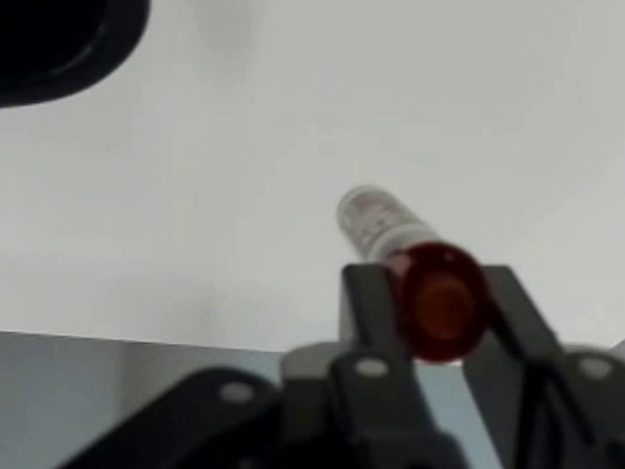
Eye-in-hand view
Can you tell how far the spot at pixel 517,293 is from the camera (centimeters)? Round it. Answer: roughly 15 centimeters
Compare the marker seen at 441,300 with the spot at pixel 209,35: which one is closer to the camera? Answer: the marker seen at 441,300
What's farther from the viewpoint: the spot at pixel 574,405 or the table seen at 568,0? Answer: the table seen at 568,0
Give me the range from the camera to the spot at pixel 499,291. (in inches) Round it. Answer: roughly 6 inches
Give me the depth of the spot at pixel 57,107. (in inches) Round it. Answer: roughly 16 inches
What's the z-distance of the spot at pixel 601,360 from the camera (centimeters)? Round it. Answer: roughly 13 centimeters
